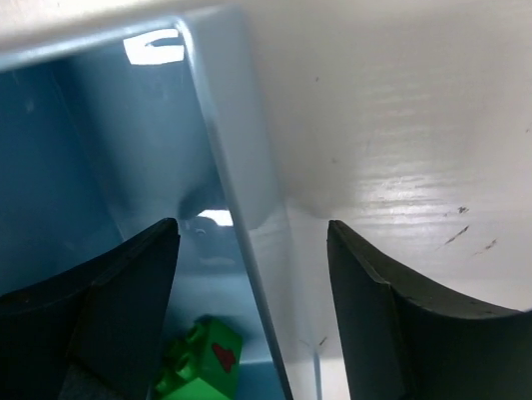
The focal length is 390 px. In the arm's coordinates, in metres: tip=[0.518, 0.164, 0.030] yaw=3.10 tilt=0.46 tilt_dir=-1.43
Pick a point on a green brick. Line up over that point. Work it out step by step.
Green brick: pixel (196, 383)
Going straight down, the gripper lands at: (253, 217)
Offset right in the picture: about -0.020 m
Offset up in the picture: about -0.061 m
Picture right, in the arm's axes = (cos(yaw), sin(yaw)) = (cos(3.10), sin(3.10)) = (-0.999, 0.042)
Picture up, in the arm's axes = (-sin(yaw), cos(yaw)) = (-0.042, -0.999)
Move = offset right * picture right + offset up * picture up = -0.020 * (-0.999, 0.042) + (-0.061) * (-0.042, -0.999) = (0.023, 0.060) m
Goal = tip + move = (0.518, 0.164) + (0.023, 0.060) = (0.541, 0.224) m
Distance to move = sqrt(0.023^2 + 0.060^2) = 0.064 m
Already lined up (within 0.02 m)? 0.064 >= 0.02, so no
